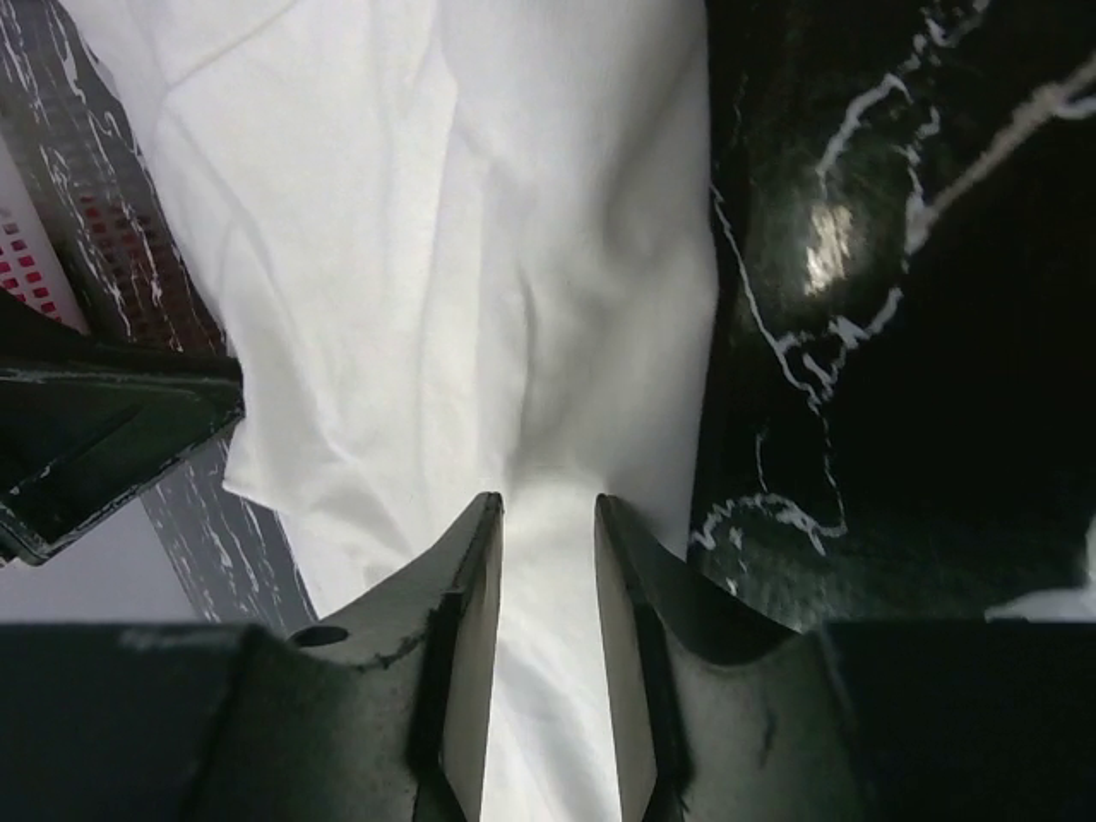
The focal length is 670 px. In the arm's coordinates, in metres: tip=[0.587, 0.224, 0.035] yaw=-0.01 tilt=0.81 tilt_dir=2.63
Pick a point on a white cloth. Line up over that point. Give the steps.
White cloth: at (435, 204)
Spot straight below the gripper: (562, 495)
Offset right in the image ≈ -0.044 m
Offset up in the image ≈ 0.059 m
Image right, in the arm's axes = (cos(yaw), sin(yaw)) = (cos(-0.01), sin(-0.01)) = (1.000, -0.010)
Image up, in the arm's axes = (-sin(yaw), cos(yaw)) = (0.010, 1.000)
Move = offset right × image right + offset up × image up = -0.044 × (1.000, -0.010) + 0.059 × (0.010, 1.000) = (-0.043, 0.059) m
Target = tip + move = (0.587, 0.224) + (-0.043, 0.059) = (0.544, 0.283) m
Length of the move = √((-0.043)² + 0.059²) = 0.073 m
Lined up already (within 0.02 m)? 0.073 ≥ 0.02, so no
